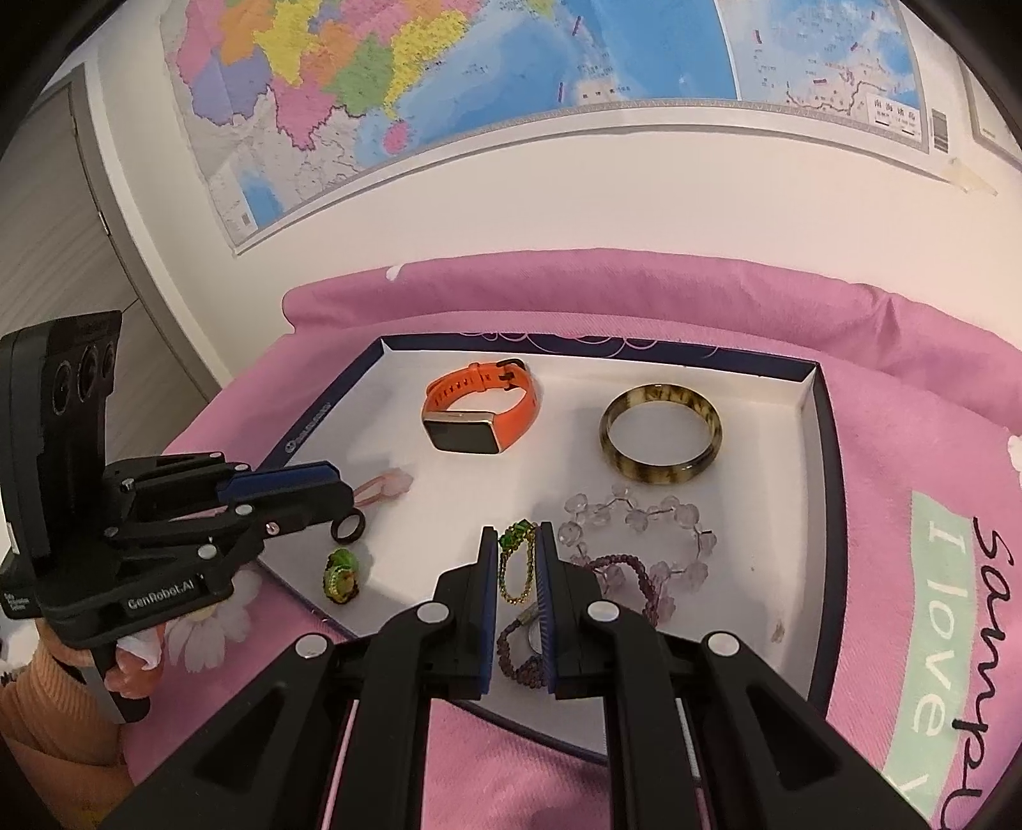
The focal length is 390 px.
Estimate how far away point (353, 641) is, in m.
0.073
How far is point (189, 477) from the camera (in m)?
0.134
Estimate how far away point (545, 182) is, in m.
0.247
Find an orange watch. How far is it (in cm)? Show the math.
Position in the image: (487, 433)
Endpoints: (422, 414), (538, 402)
Size in the image = √((538 − 422)² + (414 − 402)²) = 117 px
Real size ≈ 6.3 cm
Depth = focal length × real size / size in the image = 390 × 6.3 / 117 = 21.0 cm
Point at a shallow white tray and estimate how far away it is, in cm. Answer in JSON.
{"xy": [768, 494], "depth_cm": 14.7}
